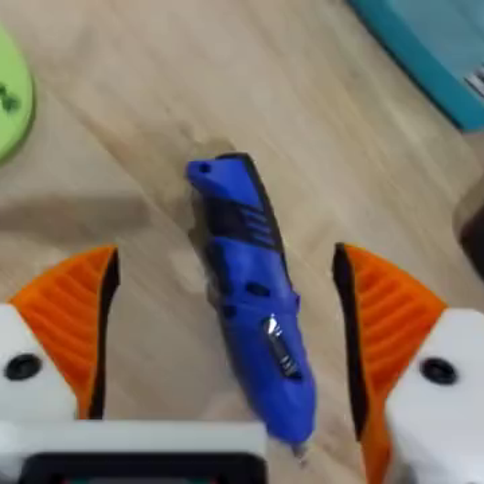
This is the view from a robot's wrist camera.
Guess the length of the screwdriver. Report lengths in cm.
Around 20.6 centimetres.
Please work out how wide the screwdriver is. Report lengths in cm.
Around 5.4 centimetres.
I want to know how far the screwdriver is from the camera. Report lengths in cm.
Around 31.5 centimetres.
